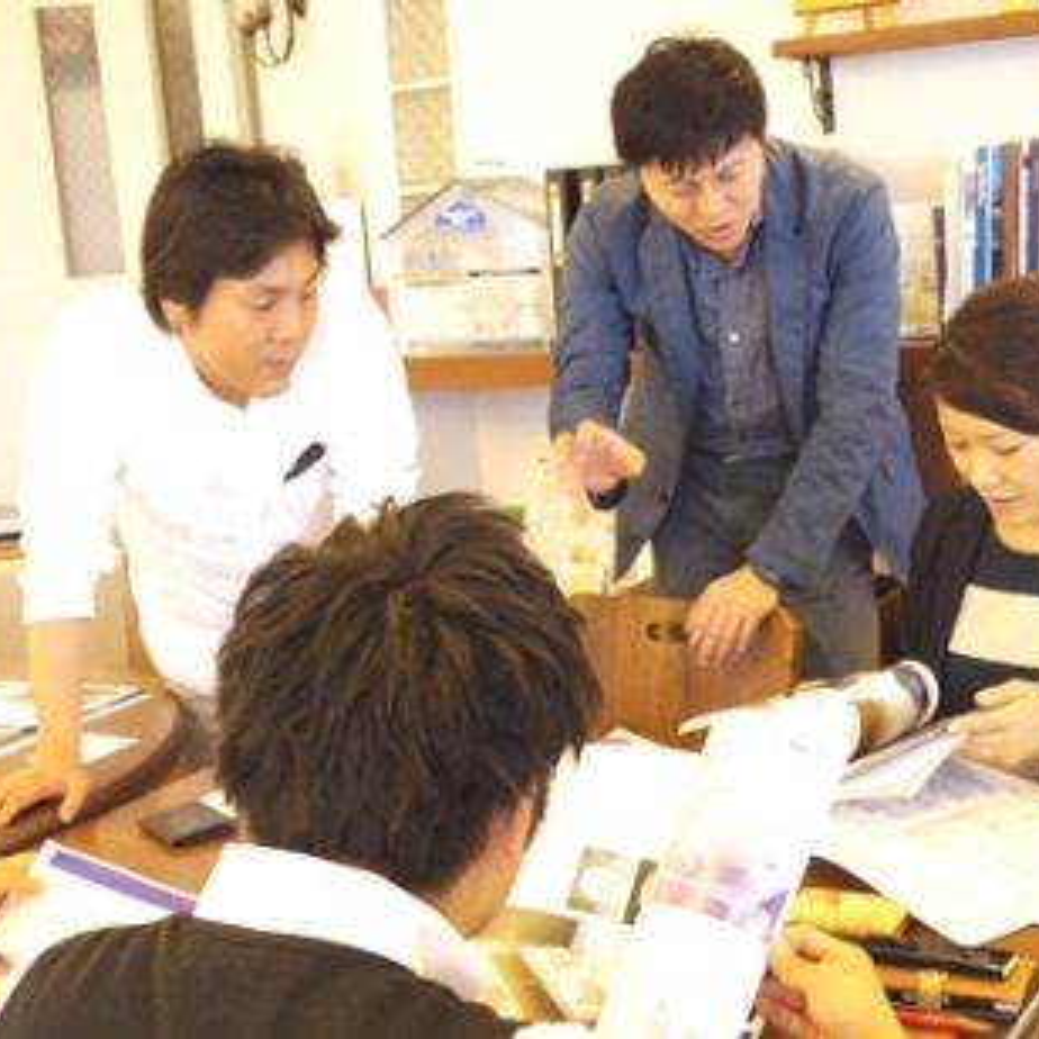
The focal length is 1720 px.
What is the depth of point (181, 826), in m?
1.843
